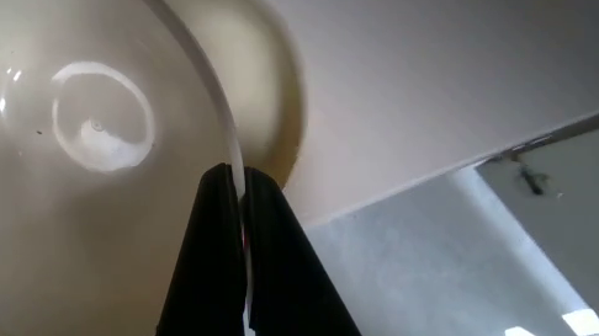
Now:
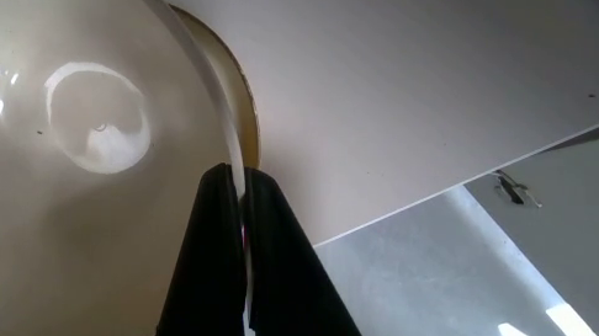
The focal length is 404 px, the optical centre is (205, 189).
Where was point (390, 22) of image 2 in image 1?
[421, 4]
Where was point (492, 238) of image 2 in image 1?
[508, 235]
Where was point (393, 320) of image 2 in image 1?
[404, 312]
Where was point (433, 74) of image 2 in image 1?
[461, 54]
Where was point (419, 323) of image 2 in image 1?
[430, 316]
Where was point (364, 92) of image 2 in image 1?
[393, 71]
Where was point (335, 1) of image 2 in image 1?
out of view
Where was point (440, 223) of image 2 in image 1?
[456, 218]
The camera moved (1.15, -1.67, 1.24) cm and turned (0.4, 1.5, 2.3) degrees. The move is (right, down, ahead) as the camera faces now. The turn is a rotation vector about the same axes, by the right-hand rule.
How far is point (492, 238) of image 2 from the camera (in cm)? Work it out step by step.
Match in image 1: (508, 235)
Lens distortion: small
Without the rotation = (508, 235) rotated by (-0.4, -1.5, -2.3) degrees = (494, 225)
Parallax in y = 225 - 238 = -13 px
Pixels from centre = 225 - 189 = 36 px
Depth = (focal length × move down - pixels from centre × move ahead) / parallax = (404 × (-1.67) - 36 × 1.24) / (-13) = (-674.68 - 44.64) / (-13) = -719.32 / (-13) = 55.3 cm
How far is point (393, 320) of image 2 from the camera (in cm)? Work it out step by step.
Match in image 1: (404, 312)
Lens distortion: small
Without the rotation = (404, 312) rotated by (-0.4, -1.5, -2.3) degrees = (396, 306)
Parallax in y = 306 - 320 = -14 px
Pixels from centre = 306 - 189 = 117 px
Depth = (focal length × move down - pixels from centre × move ahead) / parallax = (404 × (-1.67) - 117 × 1.24) / (-14) = (-674.68 - 145.08) / (-14) = -819.76 / (-14) = 58.6 cm
